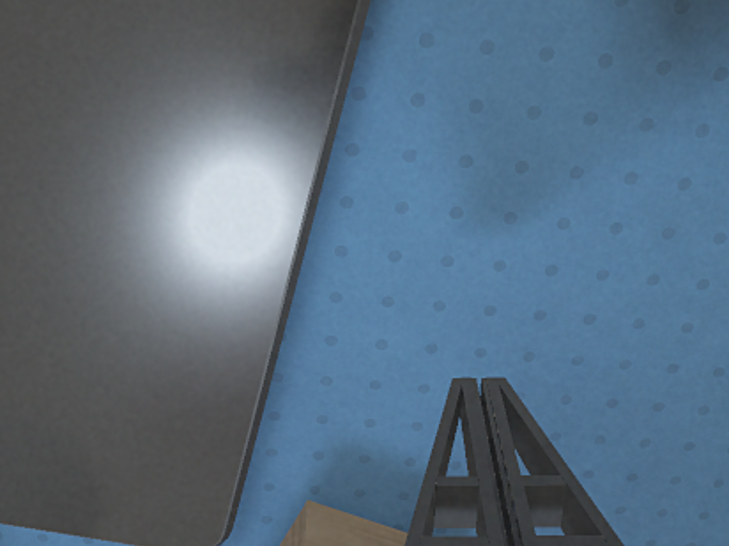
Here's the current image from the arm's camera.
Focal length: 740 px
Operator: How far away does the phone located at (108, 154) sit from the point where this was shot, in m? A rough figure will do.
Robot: 0.12 metres
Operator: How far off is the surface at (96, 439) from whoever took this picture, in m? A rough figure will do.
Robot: 0.15 metres
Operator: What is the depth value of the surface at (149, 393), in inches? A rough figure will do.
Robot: 6 inches
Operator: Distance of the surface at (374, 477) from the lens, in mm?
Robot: 166 millimetres
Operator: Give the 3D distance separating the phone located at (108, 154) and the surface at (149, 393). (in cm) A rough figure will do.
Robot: 5 centimetres
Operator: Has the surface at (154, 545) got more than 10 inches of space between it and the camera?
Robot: no
